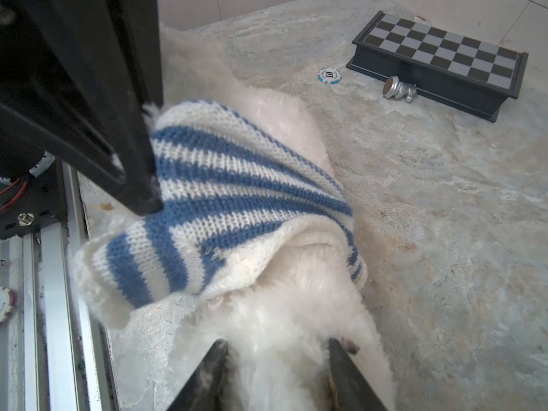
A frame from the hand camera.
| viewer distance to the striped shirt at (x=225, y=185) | 8.9 centimetres |
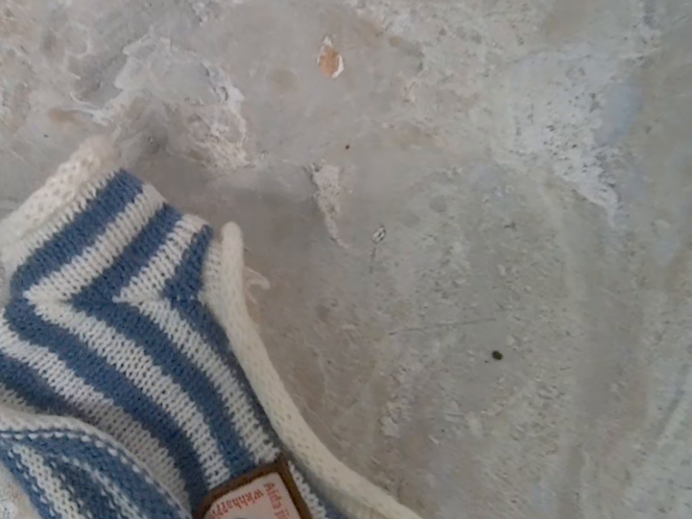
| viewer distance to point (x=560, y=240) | 21.3 centimetres |
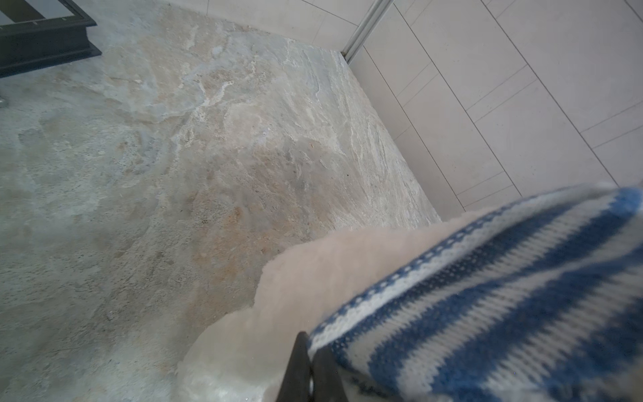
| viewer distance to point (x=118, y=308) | 21.0 centimetres |
